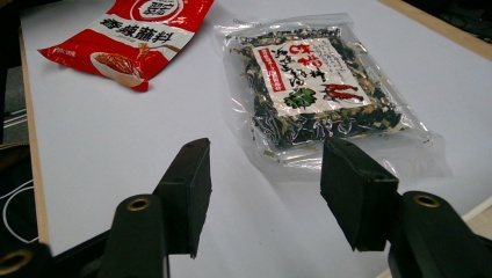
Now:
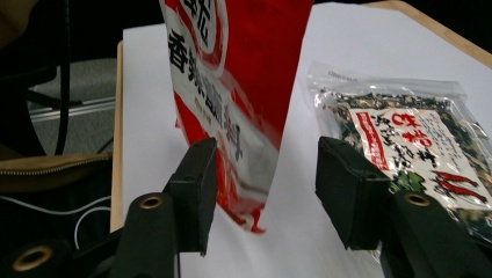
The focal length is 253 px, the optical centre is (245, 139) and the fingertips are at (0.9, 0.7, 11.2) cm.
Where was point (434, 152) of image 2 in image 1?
[324, 70]
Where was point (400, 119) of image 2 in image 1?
[297, 49]
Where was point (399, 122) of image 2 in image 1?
[295, 51]
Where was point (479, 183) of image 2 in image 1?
[359, 87]
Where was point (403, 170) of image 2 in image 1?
[297, 88]
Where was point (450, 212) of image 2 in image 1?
[335, 113]
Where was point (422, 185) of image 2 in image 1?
[313, 97]
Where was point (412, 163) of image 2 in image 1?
[305, 81]
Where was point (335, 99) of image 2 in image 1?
[240, 42]
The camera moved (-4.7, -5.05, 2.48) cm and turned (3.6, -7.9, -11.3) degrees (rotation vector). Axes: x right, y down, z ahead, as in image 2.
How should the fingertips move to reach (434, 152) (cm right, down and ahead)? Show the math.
Same point in image 1: (324, 70)
Lens distortion: small
Without the rotation = (324, 70) rotated by (-3.6, 7.9, 11.3) degrees = (374, 104)
Disparity in x = 374 - 434 = -60 px
Pixels from centre = 374 - 245 = 129 px
Depth = (focal length × move right - pixels from centre × move ahead) / disparity = (253 × (-4.7) - 129 × 2.48) / (-60) = (-1189.1 - 319.92) / (-60) = -1509.02 / (-60) = 25.2 cm
Right of the camera ≈ 19.0 cm
Down from the camera ≈ 1.3 cm
From the fingertips = (right, down, depth) - fingertips = (19.0, 1.3, 25.2) - (0.9, 0.7, 11.2) = (18.1, 0.6, 14.0) cm
Between the fingers? no
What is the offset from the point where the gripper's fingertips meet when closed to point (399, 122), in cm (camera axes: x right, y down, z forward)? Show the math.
Same point in image 1: (295, 51)
Lens distortion: small
Without the rotation = (295, 51) rotated by (-3.6, 7.9, 11.3) degrees = (346, 80)
Disparity in x = 346 - 399 = -53 px
Pixels from centre = 346 - 245 = 101 px
Depth = (focal length × move right - pixels from centre × move ahead) / disparity = (253 × (-4.7) - 101 × 2.48) / (-53) = (-1189.1 - 250.48) / (-53) = -1439.58 / (-53) = 27.2 cm
Right of the camera = (x - centre x) × depth / focal length = (399 - 245) × 27.2 / 253 = 16.6 cm
Down from the camera = (y - centre y) × depth / focal length = (122 - 139) × 27.2 / 253 = -1.8 cm
From the fingertips = (right, down, depth) - fingertips = (16.6, -1.8, 27.2) - (0.9, 0.7, 11.2) = (15.7, -2.5, 16.0) cm
Between the fingers? no
